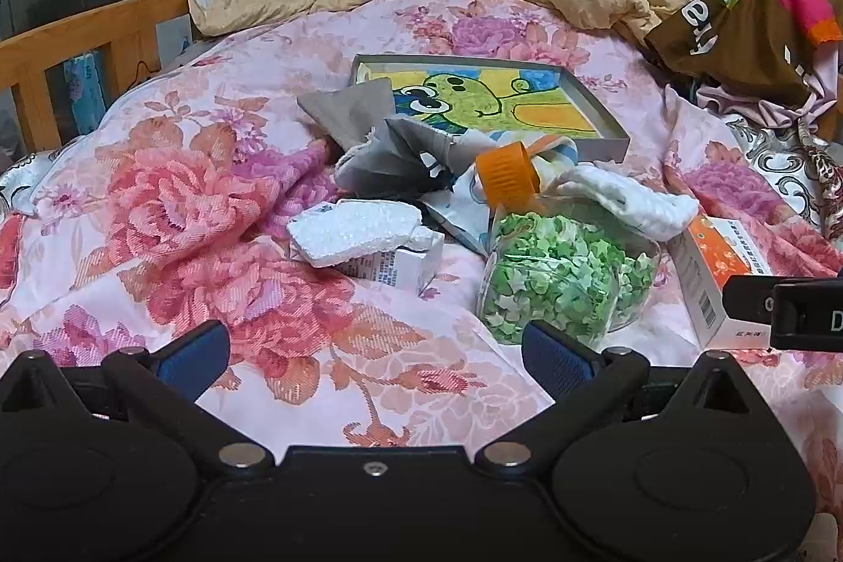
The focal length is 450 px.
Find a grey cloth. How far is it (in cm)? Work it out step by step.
Position in the image: (351, 111)
Edges: (319, 124), (394, 107)
Apparent size = √((394 - 319)² + (124 - 107)²) = 77 px
True size ≈ 8.4 cm
Distance from the camera = focal length × true size / apparent size = 450 × 8.4 / 77 = 49.1 cm
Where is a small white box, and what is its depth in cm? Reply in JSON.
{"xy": [715, 250], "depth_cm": 29.7}
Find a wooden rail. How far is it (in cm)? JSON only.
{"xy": [123, 29], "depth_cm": 57.0}
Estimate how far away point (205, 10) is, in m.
0.731
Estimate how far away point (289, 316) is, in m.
0.277
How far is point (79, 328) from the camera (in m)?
0.227
